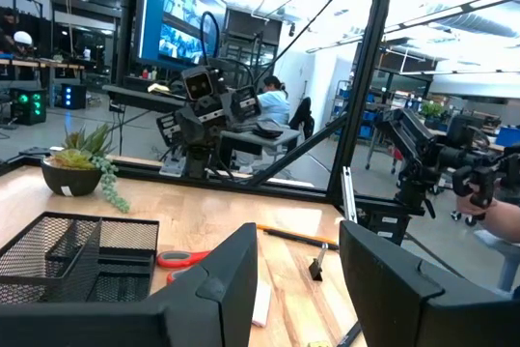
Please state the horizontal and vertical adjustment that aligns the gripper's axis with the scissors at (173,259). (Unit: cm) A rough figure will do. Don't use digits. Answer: Left by fourteen centimetres, then down by twenty centimetres
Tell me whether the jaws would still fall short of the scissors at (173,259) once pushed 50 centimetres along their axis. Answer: No
